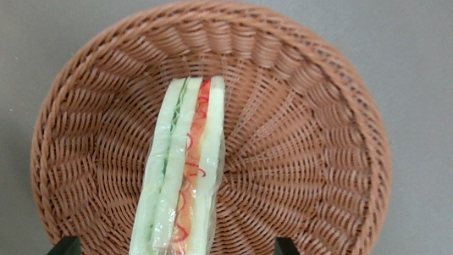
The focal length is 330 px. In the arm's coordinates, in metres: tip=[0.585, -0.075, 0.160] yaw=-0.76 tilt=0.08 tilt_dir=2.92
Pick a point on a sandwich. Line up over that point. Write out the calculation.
Sandwich: at (183, 173)
Where the gripper would land: (190, 202)
Offset right in the picture ≈ -0.006 m
Offset up in the picture ≈ 0.015 m
Picture right, in the arm's axes = (cos(yaw), sin(yaw)) = (cos(-0.76), sin(-0.76)) = (0.725, -0.689)
Picture up, in the arm's axes = (-sin(yaw), cos(yaw)) = (0.689, 0.725)
Move = offset right · picture right + offset up · picture up = -0.006 · (0.725, -0.689) + 0.015 · (0.689, 0.725) = (0.006, 0.015) m
Target = tip + move = (0.585, -0.075) + (0.006, 0.015) = (0.591, -0.060) m
Length of the move = √(0.006² + 0.015²) = 0.016 m
Lined up already (within 0.02 m)? 0.016 < 0.02, so yes
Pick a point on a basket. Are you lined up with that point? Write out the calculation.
Basket: at (308, 167)
Where the gripper would land: (190, 202)
Offset right in the picture ≈ 0.098 m
Offset up in the picture ≈ -0.005 m (measured parallel to the ground, though from here the point appears above the landing spot)
Picture right, in the arm's axes = (cos(yaw), sin(yaw)) = (cos(-0.76), sin(-0.76)) = (0.725, -0.689)
Picture up, in the arm's axes = (-sin(yaw), cos(yaw)) = (0.689, 0.725)
Move = offset right · picture right + offset up · picture up = 0.098 · (0.725, -0.689) + (-0.005) · (0.689, 0.725) = (0.068, -0.071) m
Target = tip + move = (0.585, -0.075) + (0.068, -0.071) = (0.653, -0.146) m
Length of the move = √(0.068² + (-0.071)²) = 0.098 m
Lined up (within 0.02 m)? 0.098 ≥ 0.02, so no
